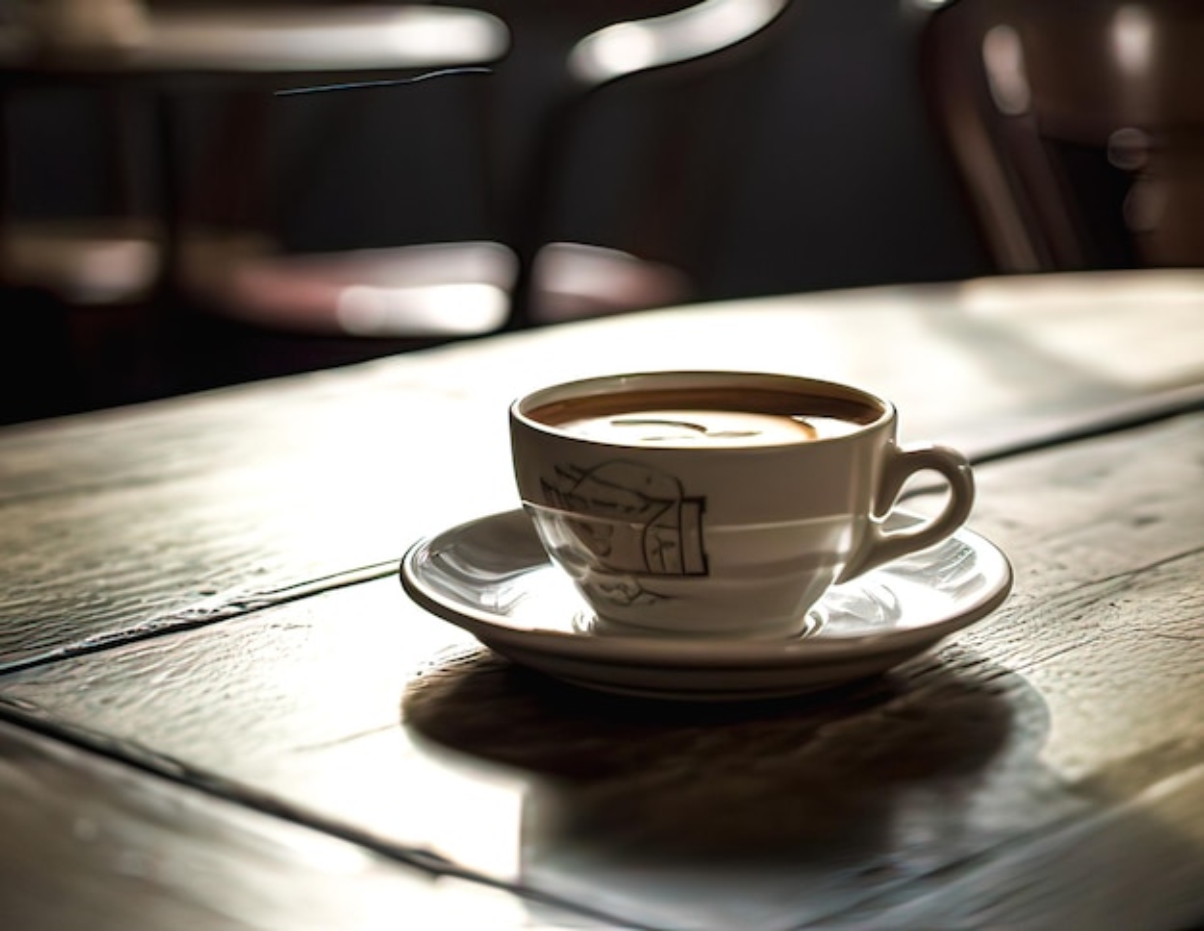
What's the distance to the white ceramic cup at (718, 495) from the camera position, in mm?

702 mm

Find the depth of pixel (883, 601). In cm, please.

76.5 cm

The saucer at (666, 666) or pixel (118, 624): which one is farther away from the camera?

Pixel (118, 624)

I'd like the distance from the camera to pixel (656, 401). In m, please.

0.766 m

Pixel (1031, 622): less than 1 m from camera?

Yes

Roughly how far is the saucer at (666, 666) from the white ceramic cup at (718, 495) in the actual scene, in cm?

4.5 cm

